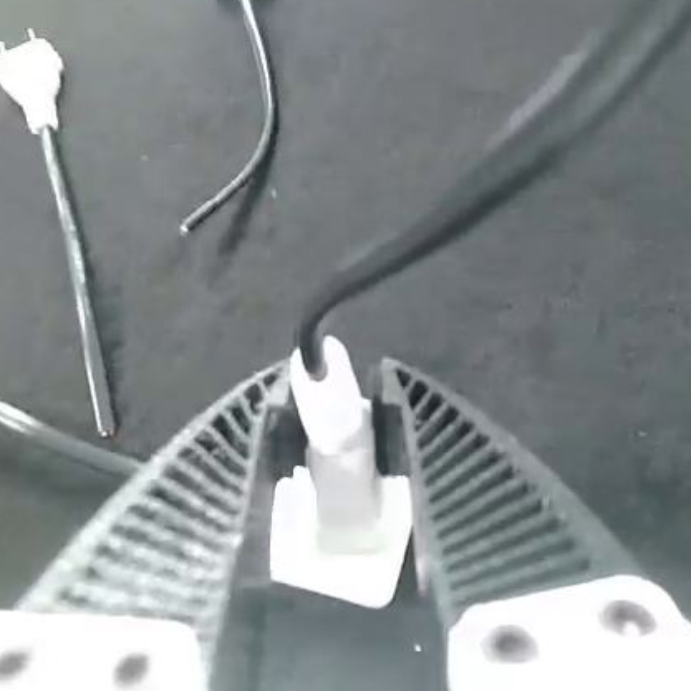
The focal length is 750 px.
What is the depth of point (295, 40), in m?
0.28
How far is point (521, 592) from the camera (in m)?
0.08
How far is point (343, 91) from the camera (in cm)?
26.4
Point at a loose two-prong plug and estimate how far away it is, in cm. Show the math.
Location: (27, 80)
Endpoints: (10, 97), (62, 61)
Apparent size = sqrt((62 - 10)^2 + (97 - 61)^2) = 63 px
Real size: about 2.3 cm
Depth = focal length * real size / apparent size = 750 * 2.3 / 63 = 27.4 cm
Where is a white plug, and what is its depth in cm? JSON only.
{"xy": [338, 468], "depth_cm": 12.4}
